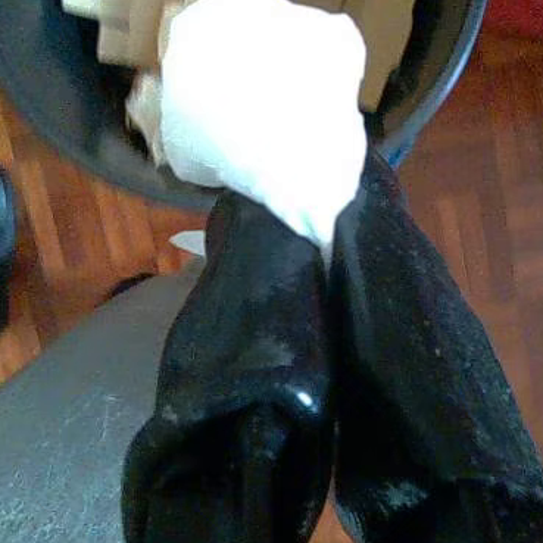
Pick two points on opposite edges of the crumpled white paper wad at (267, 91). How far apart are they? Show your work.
Physical size ≈ 2.5 cm
Edge pixels: (222, 187), (309, 5)
Size in the image = √((309 - 222)² + (187 - 5)²) = 202 px
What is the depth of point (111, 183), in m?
0.337
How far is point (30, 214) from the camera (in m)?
0.651
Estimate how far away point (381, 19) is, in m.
0.428
